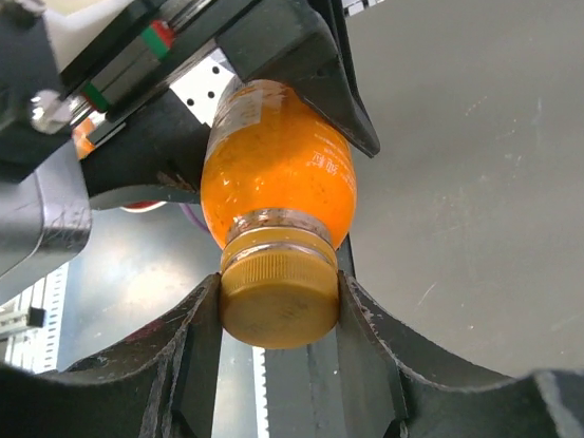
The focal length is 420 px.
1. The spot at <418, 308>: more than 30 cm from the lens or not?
yes
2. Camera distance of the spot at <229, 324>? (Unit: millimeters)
~128 mm
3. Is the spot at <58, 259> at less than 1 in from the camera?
no
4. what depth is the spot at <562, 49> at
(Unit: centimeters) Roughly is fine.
~43 cm
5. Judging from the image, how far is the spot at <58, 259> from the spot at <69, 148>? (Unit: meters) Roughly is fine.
~0.02 m
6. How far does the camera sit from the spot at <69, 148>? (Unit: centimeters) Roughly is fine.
~7 cm
